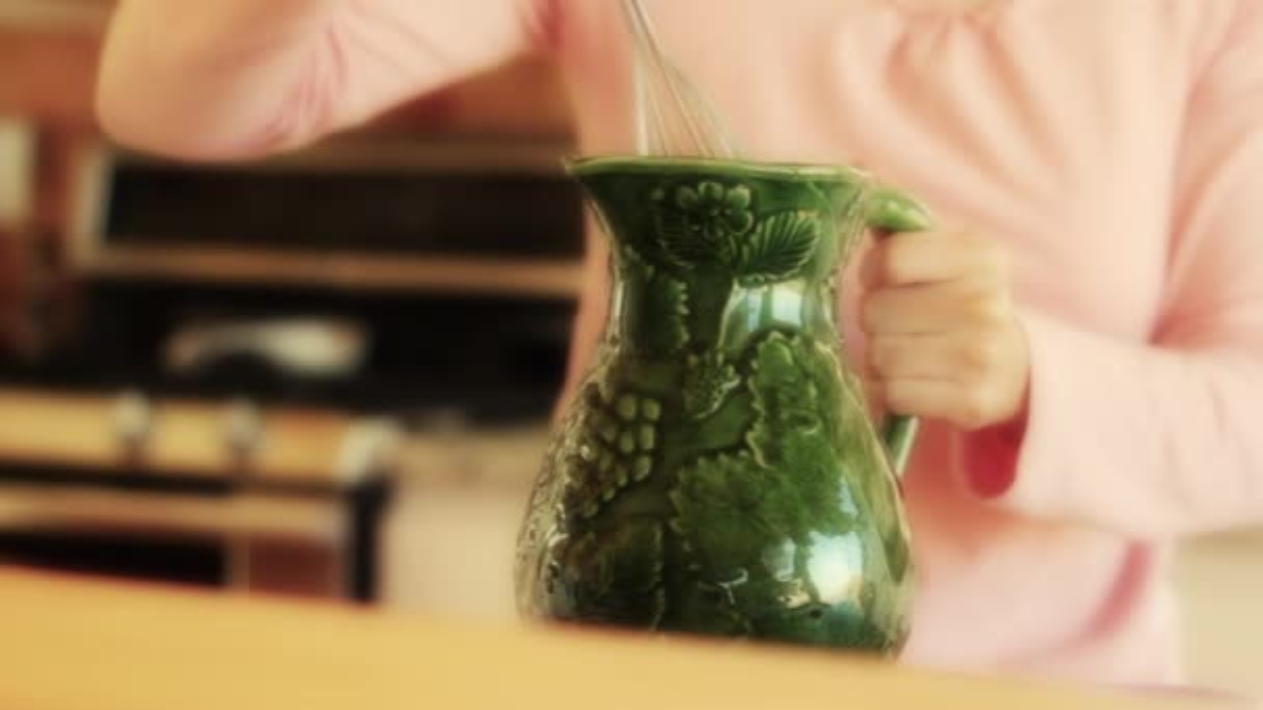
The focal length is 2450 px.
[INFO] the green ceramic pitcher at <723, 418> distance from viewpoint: 104.0 centimeters
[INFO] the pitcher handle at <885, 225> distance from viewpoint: 113.5 centimeters
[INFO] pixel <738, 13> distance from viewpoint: 135.4 centimeters
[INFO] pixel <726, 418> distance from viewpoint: 104.0 centimeters
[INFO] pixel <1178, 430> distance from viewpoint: 124.9 centimeters
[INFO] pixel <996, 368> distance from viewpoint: 119.4 centimeters
